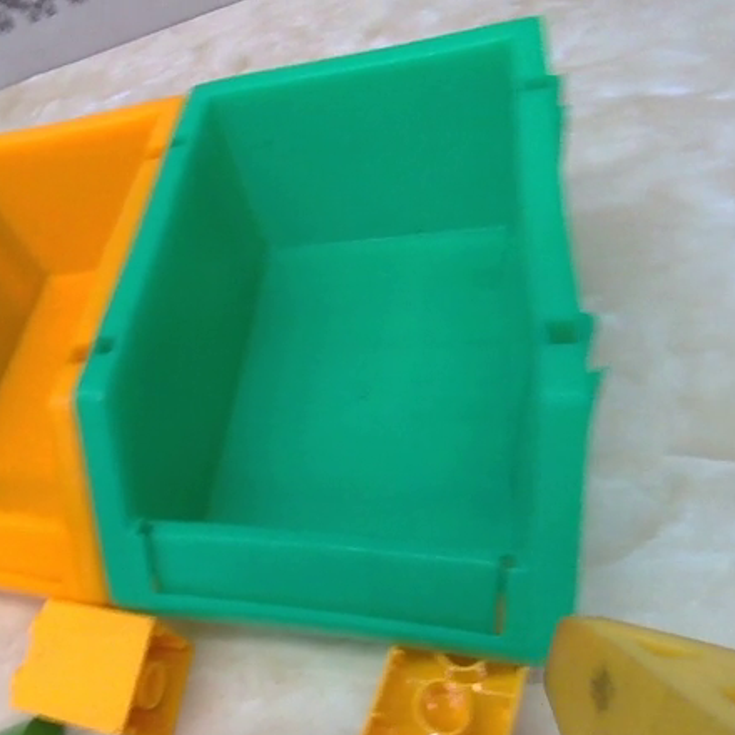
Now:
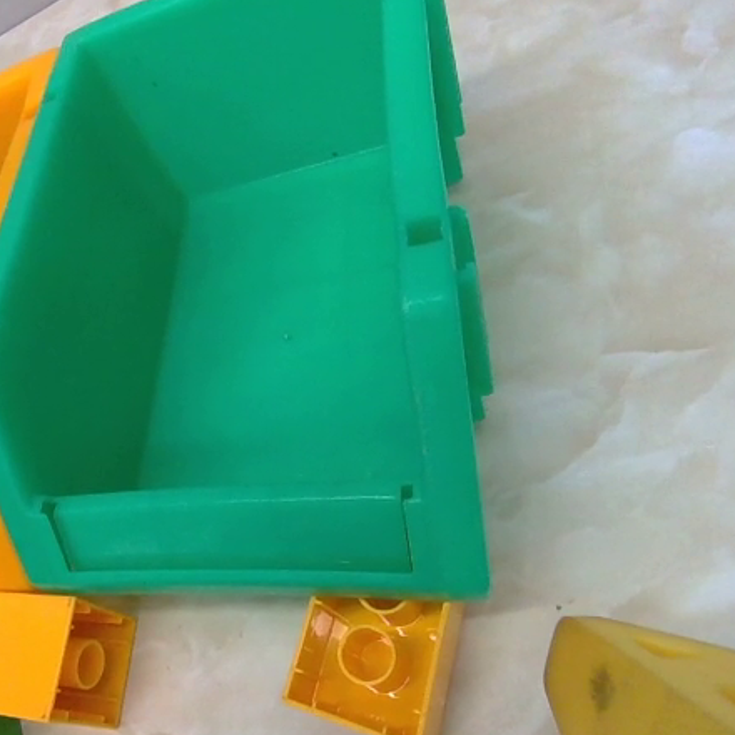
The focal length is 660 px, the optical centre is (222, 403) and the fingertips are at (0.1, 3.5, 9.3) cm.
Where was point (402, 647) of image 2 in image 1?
[477, 704]
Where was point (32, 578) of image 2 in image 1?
[115, 594]
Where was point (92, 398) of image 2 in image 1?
[183, 429]
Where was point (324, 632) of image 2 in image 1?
[402, 680]
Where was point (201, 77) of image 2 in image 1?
[314, 144]
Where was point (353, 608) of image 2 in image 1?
[430, 661]
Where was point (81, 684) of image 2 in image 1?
[145, 702]
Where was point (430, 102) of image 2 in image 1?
[560, 212]
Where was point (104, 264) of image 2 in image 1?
[205, 304]
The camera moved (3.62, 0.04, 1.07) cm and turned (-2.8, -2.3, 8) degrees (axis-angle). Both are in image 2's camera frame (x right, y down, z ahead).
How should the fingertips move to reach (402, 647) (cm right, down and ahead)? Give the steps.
Same point in image 1: (477, 704)
Lens distortion: small
Without the rotation = (477, 704) rotated by (2.8, 2.3, -8) degrees = (540, 631)
Shift in x = 540 - 402 = 138 px
Pixels from centre = 540 - 222 = 318 px
Depth = (focal length * move right - pixels from centre * move ahead) / shift = (660 * 3.62 - 318 * 1.07) / 138 = (2389.2 - 340.26) / 138 = 2048.94 / 138 = 14.8 cm
Right of the camera = (x - centre x) * depth / focal length = (402 - 222) * 14.8 / 660 = 4.0 cm
Down from the camera = (y - centre y) * depth / focal length = (647 - 403) * 14.8 / 660 = 5.5 cm
From the fingertips = (right, down, depth) - fingertips = (4.0, 5.5, 14.8) - (0.1, 3.5, 9.3) = (3.9, 2.0, 5.5) cm
If I closed now, would that point be between the fingertips? no
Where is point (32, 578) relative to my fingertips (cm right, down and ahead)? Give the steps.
Same point in image 1: (115, 594)
Lens distortion: small
Without the rotation = (115, 594) rotated by (2.8, 2.3, -8) degrees = (168, 570)
Shift in x = 168 - 32 = 136 px
Pixels from centre = 168 - 222 = -54 px
Depth = (focal length * move right - pixels from centre * move ahead) / shift = (660 * 3.62 - (-54) * 1.07) / 136 = (2389.2 - (-57.78)) / 136 = 2446.98 / 136 = 18.0 cm
Right of the camera = (x - centre x) * depth / focal length = (32 - 222) * 18.0 / 660 = -5.2 cm
Down from the camera = (y - centre y) * depth / focal length = (578 - 403) * 18.0 / 660 = 4.8 cm
From the fingertips = (right, down, depth) - fingertips = (-5.2, 4.8, 18.0) - (0.1, 3.5, 9.3) = (-5.3, 1.3, 8.7) cm
If I closed now, would that point be between the fingertips? no
